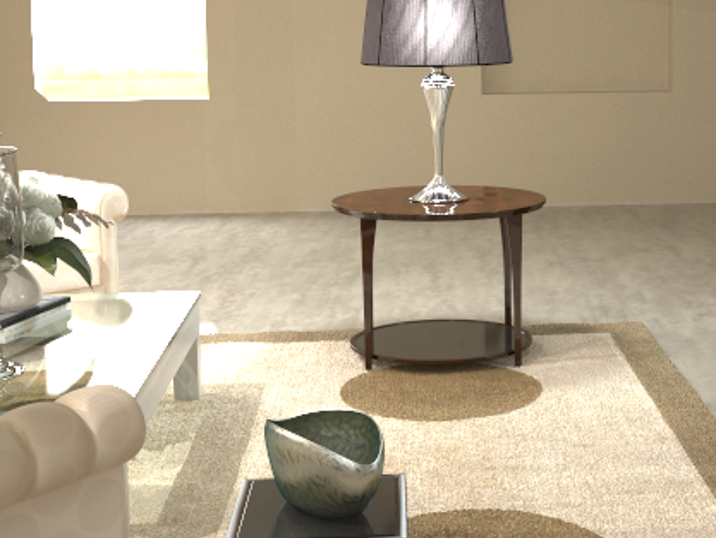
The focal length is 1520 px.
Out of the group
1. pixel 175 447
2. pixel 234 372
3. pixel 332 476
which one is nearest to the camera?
pixel 332 476

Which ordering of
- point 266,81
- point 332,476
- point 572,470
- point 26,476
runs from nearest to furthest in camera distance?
point 26,476
point 332,476
point 572,470
point 266,81

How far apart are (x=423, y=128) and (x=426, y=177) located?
0.88 feet

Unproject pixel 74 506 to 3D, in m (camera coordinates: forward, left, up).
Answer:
(2.41, 0.43, -0.36)

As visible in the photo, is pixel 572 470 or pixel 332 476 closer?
pixel 332 476

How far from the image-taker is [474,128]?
8.08 metres

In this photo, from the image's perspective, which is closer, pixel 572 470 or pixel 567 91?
pixel 572 470

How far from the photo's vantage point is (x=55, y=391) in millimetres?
6930

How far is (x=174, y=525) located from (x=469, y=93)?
497 cm

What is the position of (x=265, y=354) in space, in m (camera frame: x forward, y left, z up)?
(4.93, 0.29, -0.27)

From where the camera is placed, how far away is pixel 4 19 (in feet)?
26.4

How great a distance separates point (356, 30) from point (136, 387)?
8.44 feet

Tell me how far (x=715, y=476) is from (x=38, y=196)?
181 cm

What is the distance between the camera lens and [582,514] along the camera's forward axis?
11.0 feet

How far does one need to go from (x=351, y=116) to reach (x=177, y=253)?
1547 mm

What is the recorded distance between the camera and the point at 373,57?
4.59 m

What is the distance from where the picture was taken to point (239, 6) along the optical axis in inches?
315

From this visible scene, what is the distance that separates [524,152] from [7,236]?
4975mm

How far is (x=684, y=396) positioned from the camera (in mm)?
4262

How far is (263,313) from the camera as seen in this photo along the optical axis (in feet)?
18.4

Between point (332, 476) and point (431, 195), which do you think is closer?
point (332, 476)

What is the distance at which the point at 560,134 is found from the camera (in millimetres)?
8076

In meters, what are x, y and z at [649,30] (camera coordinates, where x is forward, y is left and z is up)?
(8.11, -1.59, 1.30)
